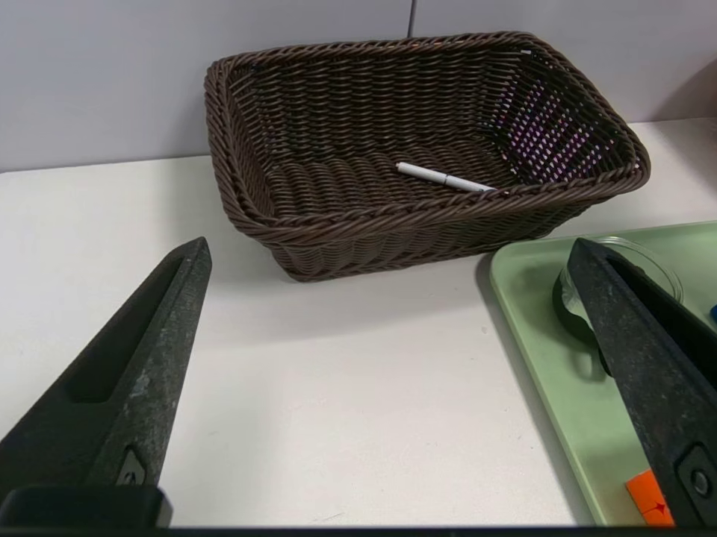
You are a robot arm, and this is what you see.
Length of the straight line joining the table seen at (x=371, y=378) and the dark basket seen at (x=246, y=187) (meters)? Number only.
0.16
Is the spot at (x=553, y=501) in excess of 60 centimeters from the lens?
no
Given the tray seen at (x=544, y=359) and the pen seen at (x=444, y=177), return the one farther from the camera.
pen
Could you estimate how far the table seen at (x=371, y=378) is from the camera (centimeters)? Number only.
33
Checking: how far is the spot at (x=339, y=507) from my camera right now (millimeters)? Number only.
283
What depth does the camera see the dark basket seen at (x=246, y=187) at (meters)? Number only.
0.32
